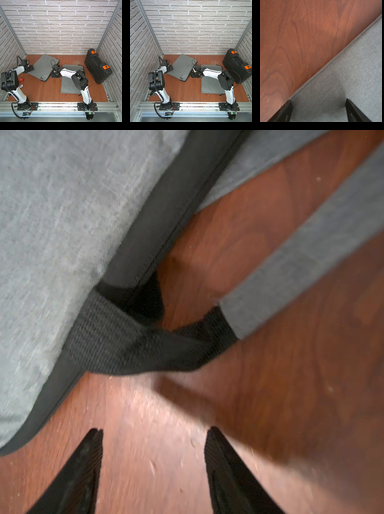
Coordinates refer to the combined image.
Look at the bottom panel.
* **the grey cloth-sleeved grip @ (340, 240) ↔ pixel (225, 433) distance (meters):** 0.089
* **the grey cloth-sleeved grip @ (340, 240) distance from viewpoint (meters):** 0.088
* **pixel (310, 461) depth estimate (meters):** 0.100
* **farther object (pixel (39, 472) | pixel (342, 255)):** pixel (39, 472)
* **pixel (310, 461)–pixel (208, 410) distance (meters):** 0.045
